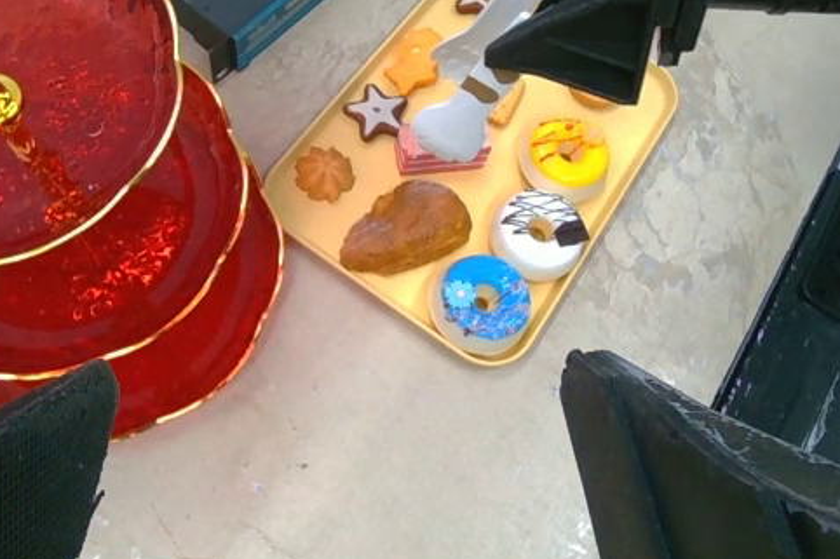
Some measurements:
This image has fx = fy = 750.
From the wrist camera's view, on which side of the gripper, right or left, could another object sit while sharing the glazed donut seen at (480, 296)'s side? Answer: right
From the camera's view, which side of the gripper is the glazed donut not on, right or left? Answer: left
